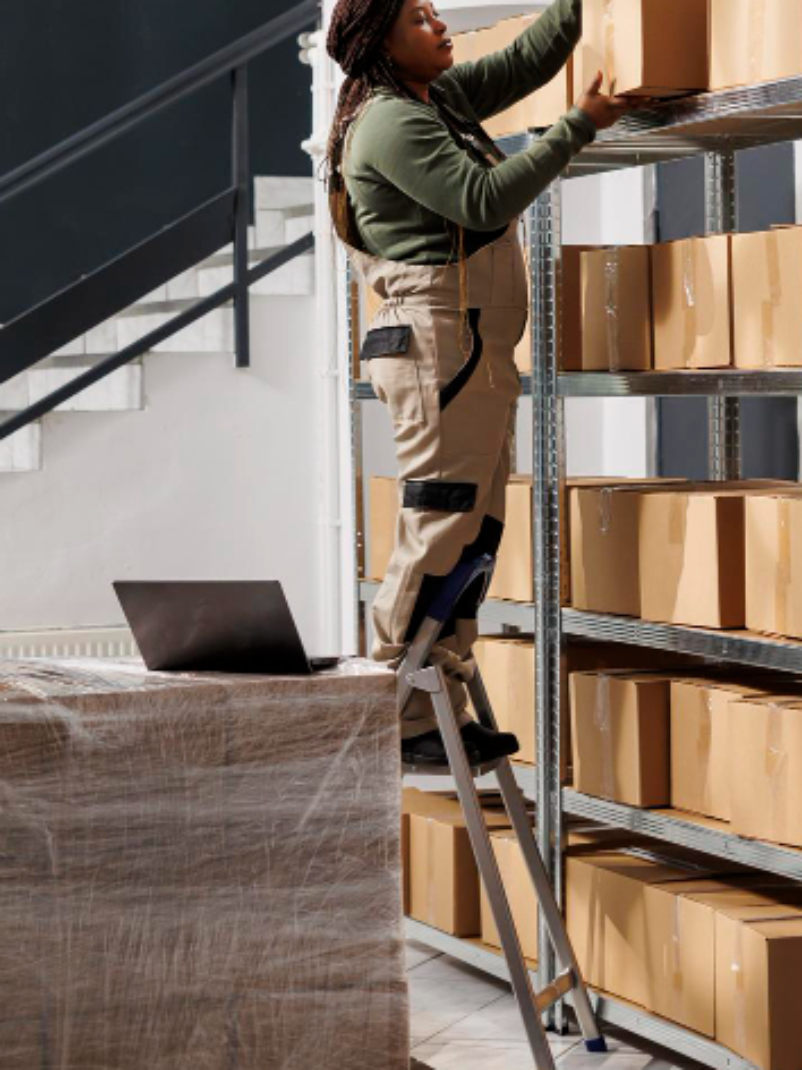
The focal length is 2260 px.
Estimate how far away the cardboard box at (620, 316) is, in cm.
496.1
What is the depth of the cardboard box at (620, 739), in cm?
484.4
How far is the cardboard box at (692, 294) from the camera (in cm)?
468.0
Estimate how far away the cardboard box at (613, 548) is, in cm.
495.3
